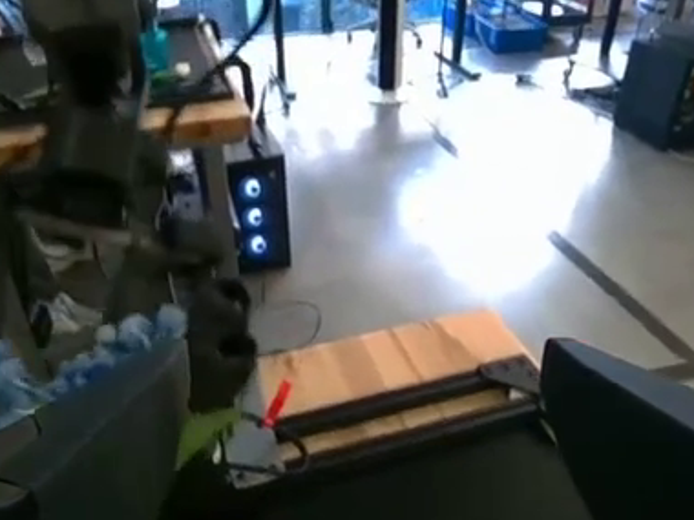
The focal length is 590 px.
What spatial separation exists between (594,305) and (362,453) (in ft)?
5.966

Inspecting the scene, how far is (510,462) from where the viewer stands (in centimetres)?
58.7

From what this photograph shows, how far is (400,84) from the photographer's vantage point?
4.283 metres

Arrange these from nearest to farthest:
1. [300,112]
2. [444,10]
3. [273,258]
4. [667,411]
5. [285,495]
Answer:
[667,411]
[285,495]
[273,258]
[300,112]
[444,10]

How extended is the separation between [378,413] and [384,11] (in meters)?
3.613

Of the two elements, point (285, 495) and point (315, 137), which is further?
point (315, 137)

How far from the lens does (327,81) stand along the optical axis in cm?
448.2

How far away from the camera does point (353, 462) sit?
1.894ft

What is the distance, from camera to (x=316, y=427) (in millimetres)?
604

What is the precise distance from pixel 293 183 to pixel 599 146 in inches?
68.56

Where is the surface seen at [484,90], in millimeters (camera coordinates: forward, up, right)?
(4266, 1205, 973)

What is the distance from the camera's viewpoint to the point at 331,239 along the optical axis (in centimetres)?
256.4

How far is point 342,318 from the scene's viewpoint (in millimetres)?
2105

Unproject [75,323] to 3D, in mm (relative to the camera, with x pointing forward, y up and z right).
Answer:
(1666, -183, -779)

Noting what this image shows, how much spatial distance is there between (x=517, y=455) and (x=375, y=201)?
7.603 feet

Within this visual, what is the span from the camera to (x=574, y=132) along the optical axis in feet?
11.709

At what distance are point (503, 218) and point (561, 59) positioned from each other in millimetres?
2740

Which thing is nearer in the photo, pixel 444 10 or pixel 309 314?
pixel 309 314

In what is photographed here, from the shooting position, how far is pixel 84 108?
1.130 ft

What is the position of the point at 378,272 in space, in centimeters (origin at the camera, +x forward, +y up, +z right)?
(234.4, -5.0, 12.2)

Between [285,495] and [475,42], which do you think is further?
[475,42]

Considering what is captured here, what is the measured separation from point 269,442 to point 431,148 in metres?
2.990

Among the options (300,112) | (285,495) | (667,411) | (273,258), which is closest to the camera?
(667,411)
